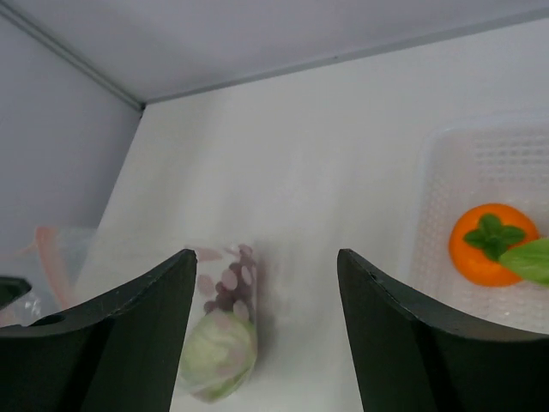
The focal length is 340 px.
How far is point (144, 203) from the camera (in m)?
0.774
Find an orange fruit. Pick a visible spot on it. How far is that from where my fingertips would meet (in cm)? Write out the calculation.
Where the fingertips would meet: pixel (266, 254), depth ~ 14.9 cm
Orange fruit: pixel (479, 240), depth ~ 33.3 cm
Ahead = object depth - fingertip depth = 33.3 - 14.9 = 18.4 cm
Right of the fingertips ~ 20.8 cm
Down from the fingertips ~ 1.2 cm
Straight-line distance = sqrt(ahead**2 + right**2 + down**2) = sqrt(18.4**2 + 20.8**2 + 1.2**2) = 27.8 cm
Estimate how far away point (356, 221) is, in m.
0.484
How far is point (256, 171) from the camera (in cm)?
62.4
